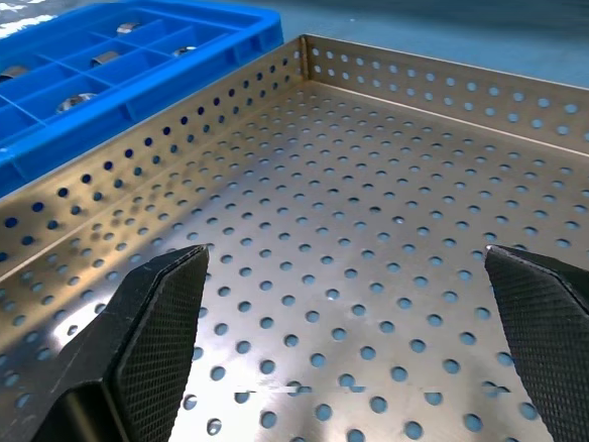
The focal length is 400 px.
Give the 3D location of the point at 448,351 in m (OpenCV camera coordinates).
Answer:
(0.063, 0.054, 0.163)

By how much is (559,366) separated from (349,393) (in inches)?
3.91

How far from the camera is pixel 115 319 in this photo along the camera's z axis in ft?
0.214

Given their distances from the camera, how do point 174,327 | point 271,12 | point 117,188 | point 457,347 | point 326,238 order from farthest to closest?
point 271,12, point 117,188, point 326,238, point 457,347, point 174,327

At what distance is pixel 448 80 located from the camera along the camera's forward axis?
27.2 cm

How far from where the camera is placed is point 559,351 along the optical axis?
0.072 meters

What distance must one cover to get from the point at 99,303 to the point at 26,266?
0.063m

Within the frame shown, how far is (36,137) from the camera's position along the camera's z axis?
224 mm

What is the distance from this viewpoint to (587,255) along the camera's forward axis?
18.5 centimetres

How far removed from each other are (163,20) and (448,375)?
1.436 ft

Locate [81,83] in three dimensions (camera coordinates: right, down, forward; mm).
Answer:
(-183, -118, 339)

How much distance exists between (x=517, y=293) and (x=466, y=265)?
0.110 metres

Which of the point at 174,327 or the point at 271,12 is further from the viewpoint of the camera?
the point at 271,12

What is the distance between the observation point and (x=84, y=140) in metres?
0.245

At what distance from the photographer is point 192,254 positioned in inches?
3.64

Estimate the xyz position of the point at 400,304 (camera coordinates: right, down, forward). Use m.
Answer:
(0.049, 0.038, 0.183)

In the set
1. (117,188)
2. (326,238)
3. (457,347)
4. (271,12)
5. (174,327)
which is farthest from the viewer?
(271,12)

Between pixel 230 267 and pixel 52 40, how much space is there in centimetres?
36.4

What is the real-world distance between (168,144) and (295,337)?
0.172 meters

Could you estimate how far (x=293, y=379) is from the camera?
16.5cm

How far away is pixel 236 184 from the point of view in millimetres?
262

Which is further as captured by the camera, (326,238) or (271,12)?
(271,12)

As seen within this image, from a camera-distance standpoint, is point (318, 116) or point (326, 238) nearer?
point (326, 238)
